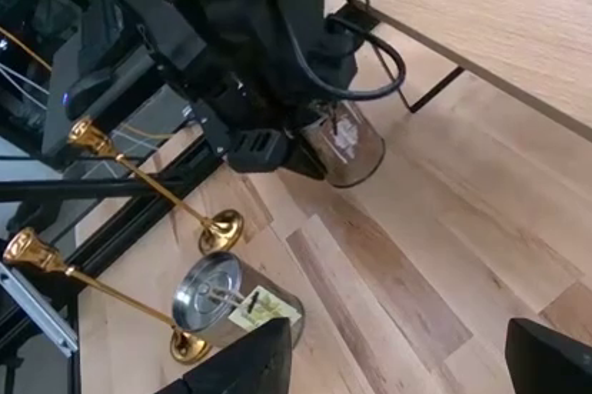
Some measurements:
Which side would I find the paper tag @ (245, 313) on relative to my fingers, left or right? Left.
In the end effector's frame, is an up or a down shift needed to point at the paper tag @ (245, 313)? Down.
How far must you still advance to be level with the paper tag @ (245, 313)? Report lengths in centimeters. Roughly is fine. About 23 cm.
